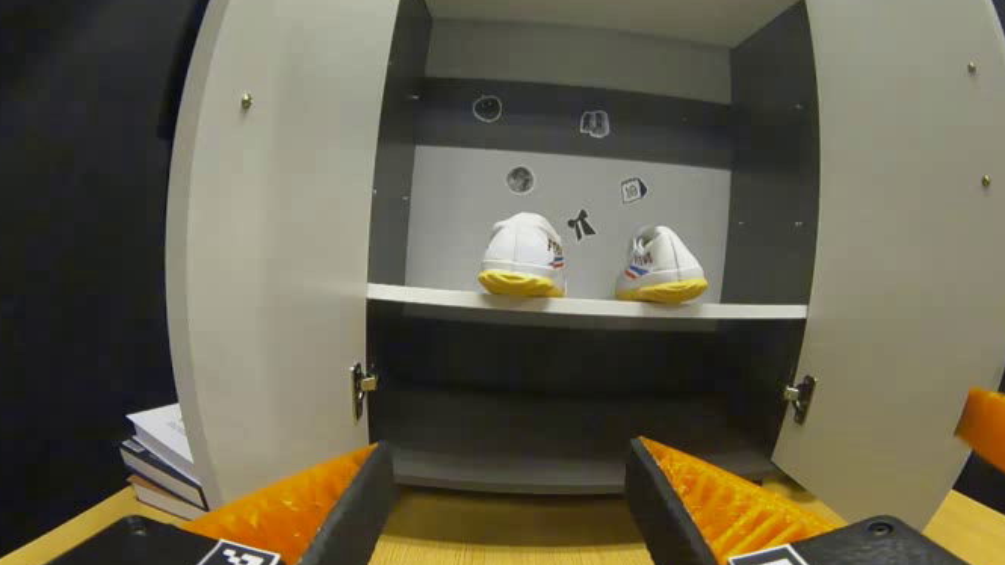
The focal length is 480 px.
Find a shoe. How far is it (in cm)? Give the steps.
Pixel: (523, 262)
Endpoints: (484, 255), (562, 255)
Span in pixels = 562 - 484 = 78 px
Physical span ≈ 6.7 cm
Distance from the camera = focal length · physical span / span in pixels = 480 · 6.7 / 78 = 41.2 cm
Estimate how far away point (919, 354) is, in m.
0.284
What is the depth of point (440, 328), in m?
0.707
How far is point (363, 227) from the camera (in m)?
0.425
